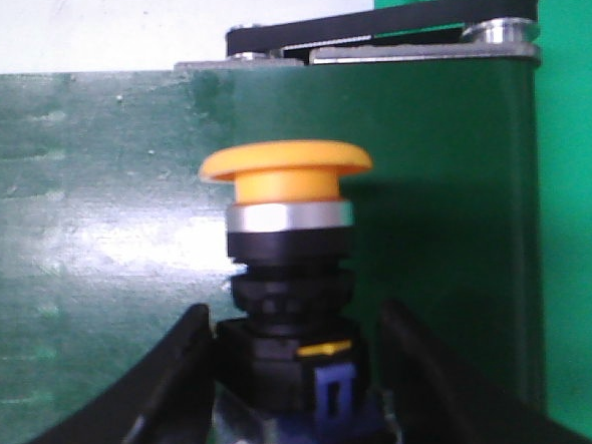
> Find which of the spot at x=91, y=130 and the spot at x=232, y=159 lies farther from the camera.
The spot at x=91, y=130.
> Find which of the spot at x=388, y=227 and the spot at x=125, y=418 lies farther from the camera.
The spot at x=388, y=227.
> Find which of the spot at x=276, y=197 and the spot at x=336, y=131 lies farther from the camera.
The spot at x=336, y=131.
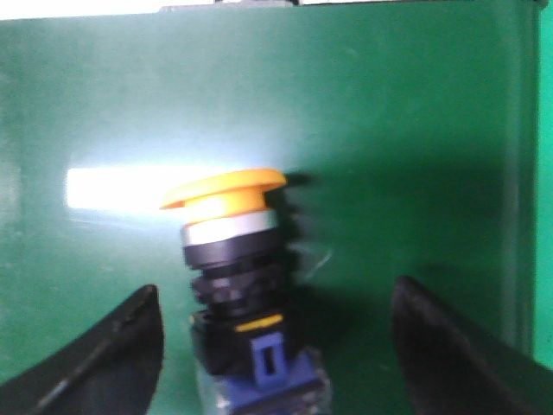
> Find which of the spot at x=253, y=390 and the spot at x=343, y=96 lies farther from the camera.
The spot at x=343, y=96.
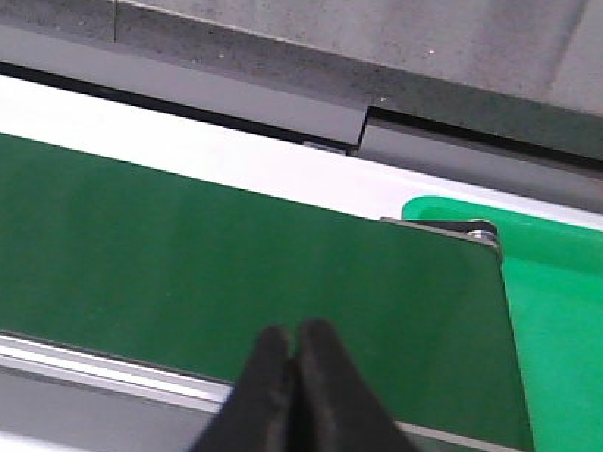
> Find which of the spot at x=547, y=55 and the spot at x=19, y=357 lies farther from the camera.
The spot at x=547, y=55.
